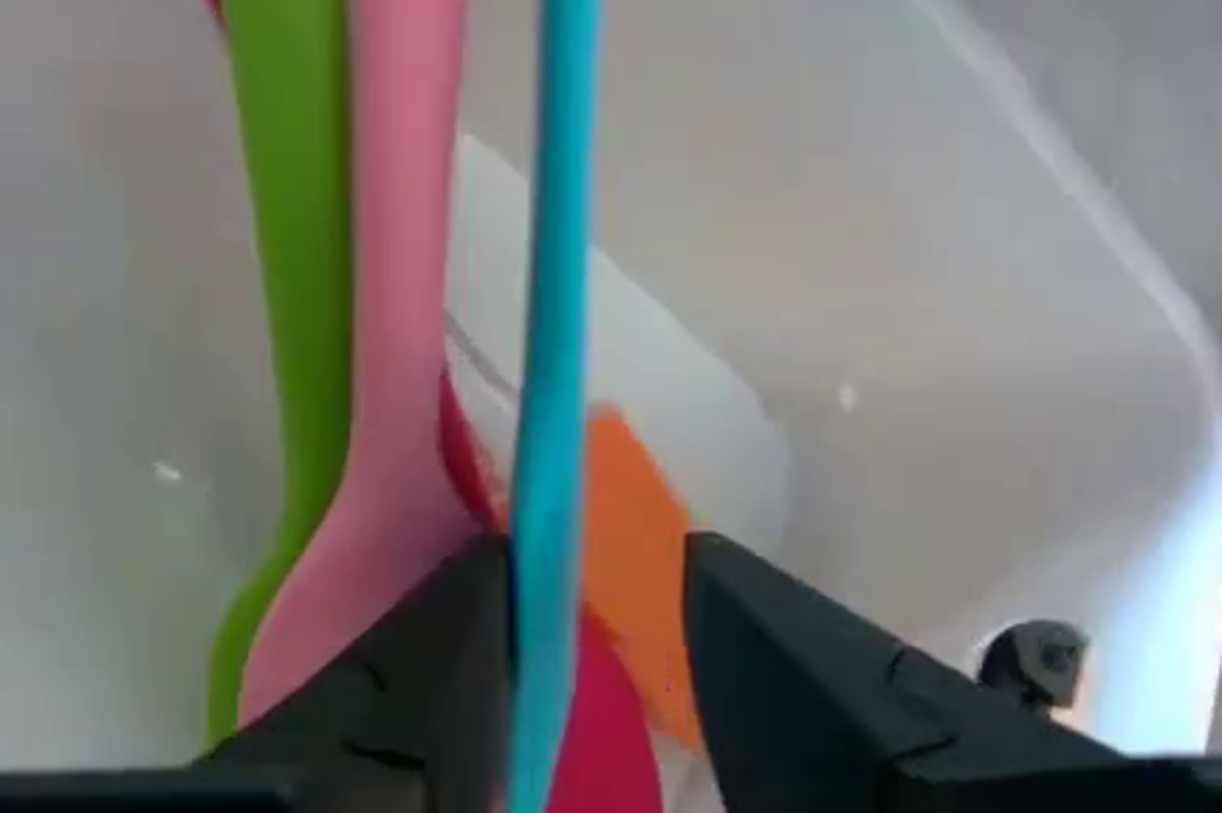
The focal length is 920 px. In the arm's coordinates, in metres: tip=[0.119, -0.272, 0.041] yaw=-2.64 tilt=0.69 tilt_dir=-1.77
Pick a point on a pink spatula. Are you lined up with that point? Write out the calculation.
Pink spatula: pixel (396, 526)
Spot straight below the gripper: (449, 576)
Error right in the image ≈ -0.028 m
Error up in the image ≈ 0.005 m
Image right, in the arm's axes = (cos(yaw), sin(yaw)) = (cos(-2.64), sin(-2.64)) = (-0.877, -0.481)
Image up, in the arm's axes = (-sin(yaw), cos(yaw)) = (0.481, -0.877)
Move = error right × image right + error up × image up = -0.028 × (-0.877, -0.481) + 0.005 × (0.481, -0.877) = (0.027, 0.009) m
New position = tip + move = (0.119, -0.272) + (0.027, 0.009) = (0.146, -0.263) m
Distance to move = √(0.027² + 0.009²) = 0.028 m
Lined up (within 0.02 m)? 0.028 ≥ 0.02, so no
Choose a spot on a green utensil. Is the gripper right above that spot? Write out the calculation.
Green utensil: pixel (289, 193)
Spot straight below the gripper: (449, 576)
Error right in the image ≈ -0.043 m
Error up in the image ≈ 0.036 m
Image right, in the arm's axes = (cos(yaw), sin(yaw)) = (cos(-2.64), sin(-2.64)) = (-0.877, -0.481)
Image up, in the arm's axes = (-sin(yaw), cos(yaw)) = (0.481, -0.877)
Move = error right × image right + error up × image up = -0.043 × (-0.877, -0.481) + 0.036 × (0.481, -0.877) = (0.055, -0.011) m
New position = tip + move = (0.119, -0.272) + (0.055, -0.011) = (0.174, -0.283) m
Distance to move = √(0.055² + (-0.011)²) = 0.056 m
Lined up (within 0.02 m)? 0.056 ≥ 0.02, so no
